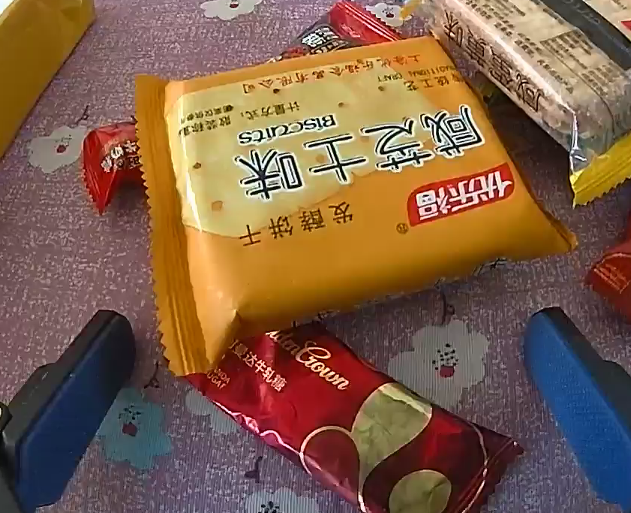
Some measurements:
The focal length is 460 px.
[request] Let me check the distance from the spot at (91,56) to the spot at (52,140). Use cm. Leave out the unit.
[reply] 4.9
[request] Is the spot at (58,471) nearer to the camera than the spot at (41,99), or the other way round?
[reply] spot at (58,471)
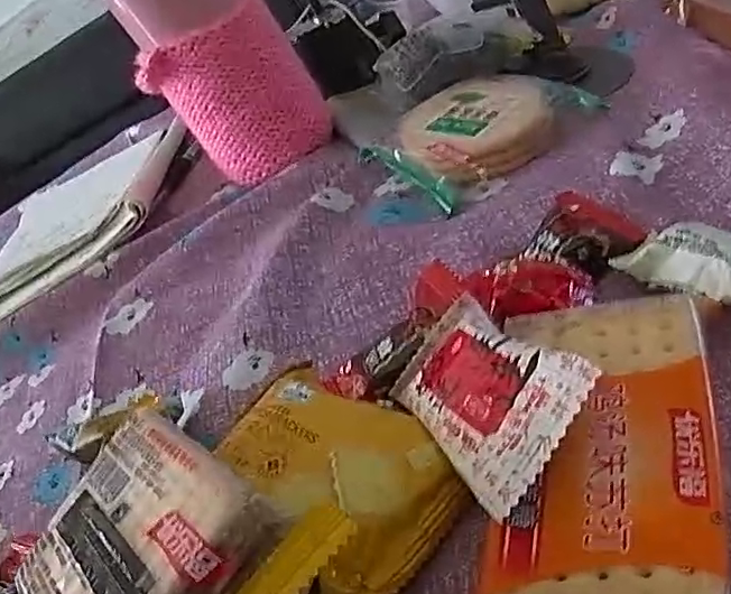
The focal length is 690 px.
[request] Let me check the distance from the spot at (464,136) to the spot at (674,396). Use cm. Leave out the unit.
[reply] 18.7
[request] Is the spot at (674,396) nearer to the camera than the spot at (695,49), or the other way round?
[reply] spot at (674,396)
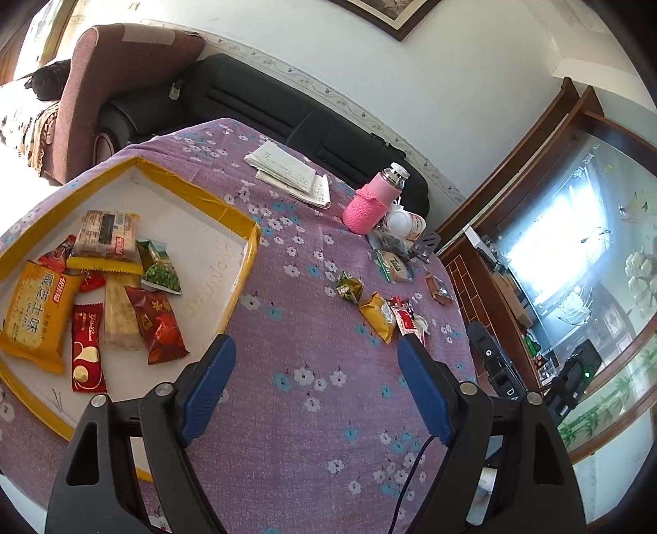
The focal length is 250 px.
[request] Let me check the distance from the spot at (147,263) to the spot at (472,286). Use cm. Leave out the unit.
[reply] 144.7
[request] Is the spot at (172,226) nearer to the camera than the spot at (326,161), or the other way round?
[reply] spot at (172,226)
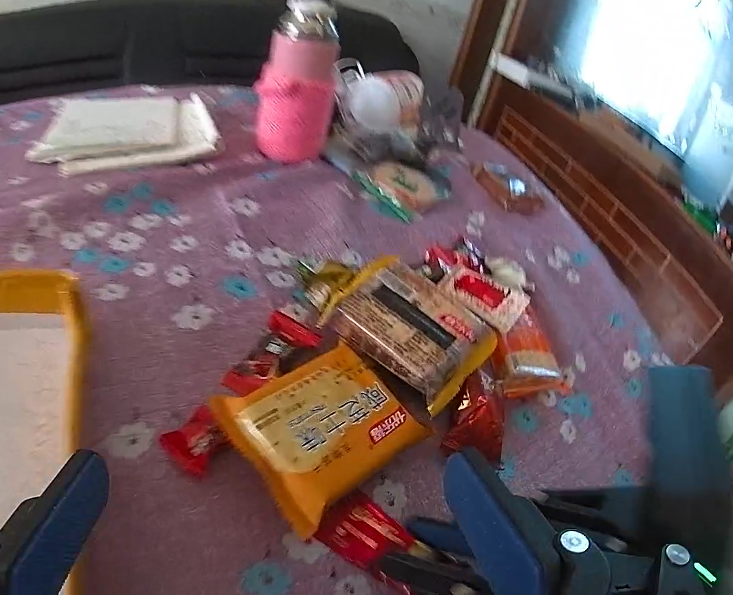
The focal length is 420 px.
[request] Let me check the distance from the spot at (519,587) to the spot at (131,53). Use cm. Leave out the unit.
[reply] 151.6
[request] Is the spot at (198,576) nearer to the camera than the spot at (131,53), or the other way round?
[reply] spot at (198,576)
